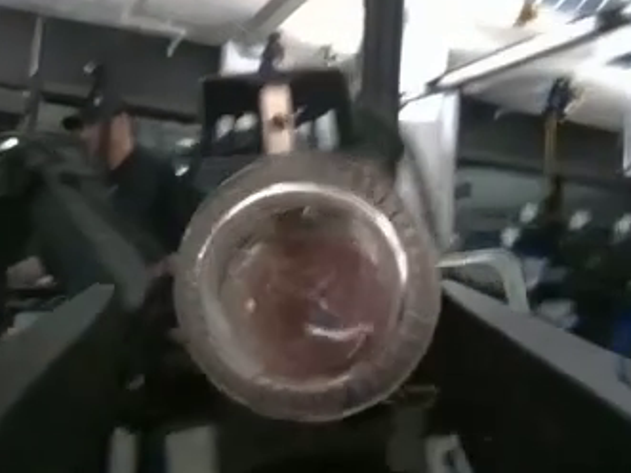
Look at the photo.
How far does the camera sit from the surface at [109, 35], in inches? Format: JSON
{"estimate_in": 183.5}
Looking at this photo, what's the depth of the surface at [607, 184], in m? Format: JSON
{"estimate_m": 5.792}
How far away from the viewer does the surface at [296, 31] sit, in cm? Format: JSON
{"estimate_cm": 463.2}
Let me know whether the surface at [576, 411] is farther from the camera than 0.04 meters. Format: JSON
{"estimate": true}
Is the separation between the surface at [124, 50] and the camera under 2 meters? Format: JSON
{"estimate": false}
